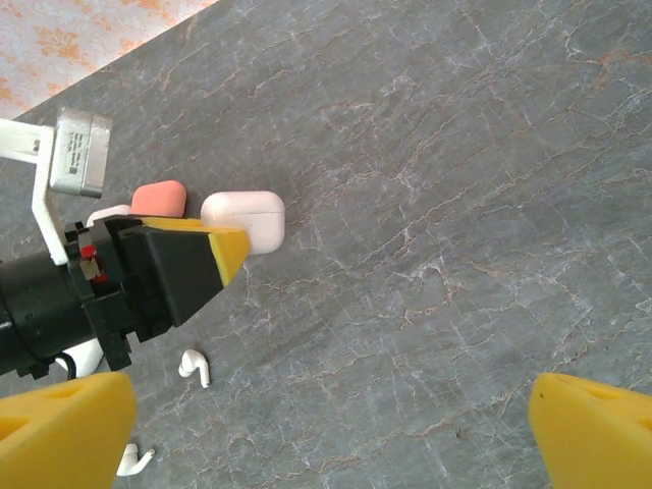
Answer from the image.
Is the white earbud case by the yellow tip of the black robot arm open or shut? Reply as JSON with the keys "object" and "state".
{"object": "white earbud case", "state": "shut"}
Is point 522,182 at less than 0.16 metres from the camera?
no
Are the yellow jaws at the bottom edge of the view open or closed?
Open, wide apart
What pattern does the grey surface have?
It has a marble-like pattern of thin white and brownish veins.
